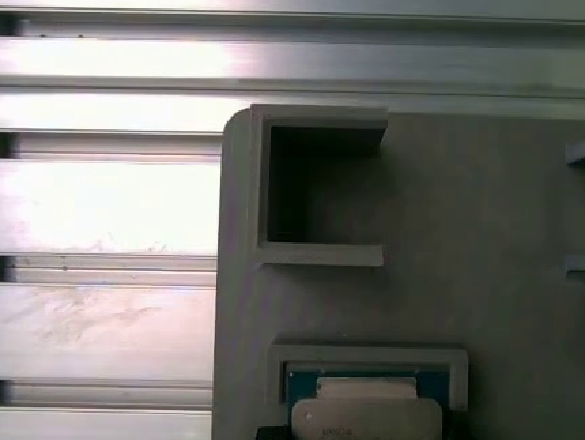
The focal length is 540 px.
Query: Determine whether the shallow square pocket seen at (445, 363) or the point at (157, 225) is closer to the camera. Answer in JSON.
Result: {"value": "shallow square pocket seen at (445, 363)"}
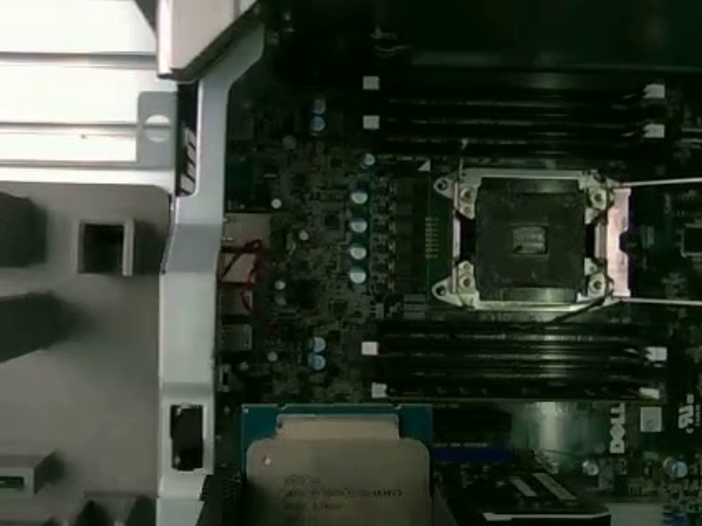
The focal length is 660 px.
Query: Determine whether the point at (267, 502) or the green circuit board seen at (318, 220) is closer to the camera. Answer in JSON.
Result: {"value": "point at (267, 502)"}
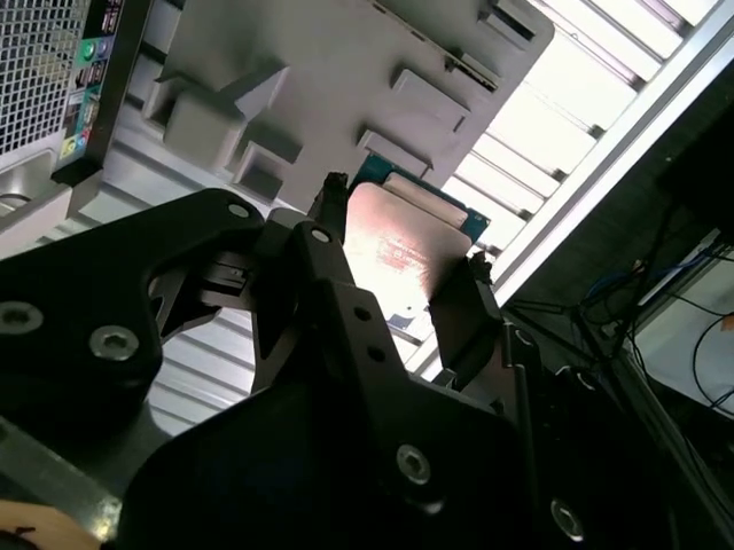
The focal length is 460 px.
Query: Determine whether the cpu seen at (405, 236) or the point at (600, 320) is closer to the camera. Answer in JSON.
Result: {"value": "cpu seen at (405, 236)"}
